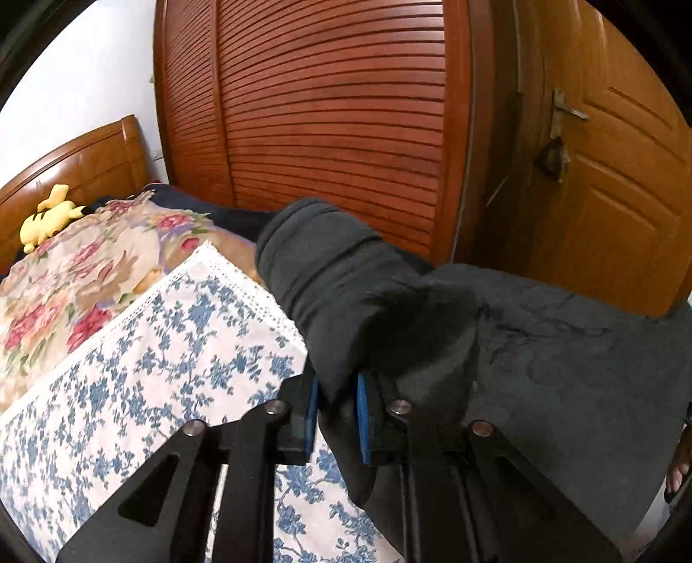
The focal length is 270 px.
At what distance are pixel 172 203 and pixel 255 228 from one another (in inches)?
22.66

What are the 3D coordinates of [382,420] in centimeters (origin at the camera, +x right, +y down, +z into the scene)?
(1.3, 3.9, 7.4)

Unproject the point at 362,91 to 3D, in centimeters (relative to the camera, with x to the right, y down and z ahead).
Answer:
(3.8, -33.2, 35.0)

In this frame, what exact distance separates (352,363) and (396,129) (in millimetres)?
392

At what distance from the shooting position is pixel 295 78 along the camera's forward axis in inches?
15.98

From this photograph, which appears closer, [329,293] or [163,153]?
[329,293]

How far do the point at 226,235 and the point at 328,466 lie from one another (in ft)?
1.467

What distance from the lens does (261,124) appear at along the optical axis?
1.752 ft

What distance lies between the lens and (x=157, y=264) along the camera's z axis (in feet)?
1.518

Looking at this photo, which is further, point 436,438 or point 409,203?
point 409,203

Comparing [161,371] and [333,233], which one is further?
[161,371]

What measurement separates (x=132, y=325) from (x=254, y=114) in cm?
54.6

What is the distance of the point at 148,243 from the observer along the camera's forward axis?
52.4 cm

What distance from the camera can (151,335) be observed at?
0.346 metres

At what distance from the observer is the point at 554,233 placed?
659mm

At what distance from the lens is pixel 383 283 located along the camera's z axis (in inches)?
4.71

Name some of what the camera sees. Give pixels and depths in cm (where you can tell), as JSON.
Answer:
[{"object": "wooden headboard", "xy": [74, 160]}, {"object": "yellow plush toy", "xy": [48, 217]}, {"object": "blue-flowered white sheet", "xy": [130, 368], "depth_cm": 29.9}, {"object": "large black garment", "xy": [541, 347]}, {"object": "slatted wardrobe", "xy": [325, 121], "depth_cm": 43.1}, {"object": "rose-patterned quilt", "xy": [78, 269]}]

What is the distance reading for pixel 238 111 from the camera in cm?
55.8
